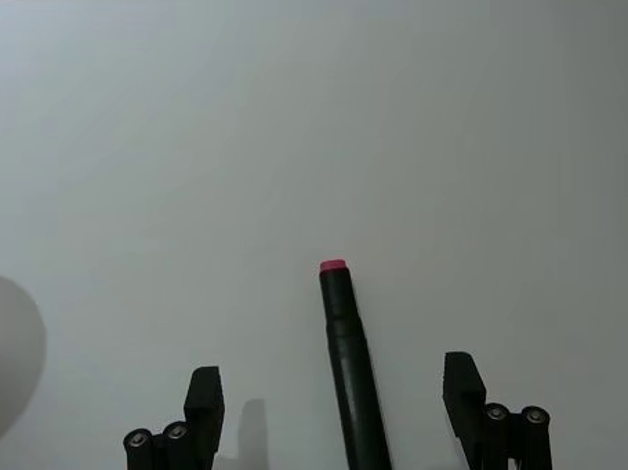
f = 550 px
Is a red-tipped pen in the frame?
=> Yep
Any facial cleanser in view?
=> Nope
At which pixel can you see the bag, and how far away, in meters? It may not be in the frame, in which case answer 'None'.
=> None
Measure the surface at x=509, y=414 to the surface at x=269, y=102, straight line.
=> 0.249 meters
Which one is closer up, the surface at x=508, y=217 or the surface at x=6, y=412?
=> The surface at x=6, y=412
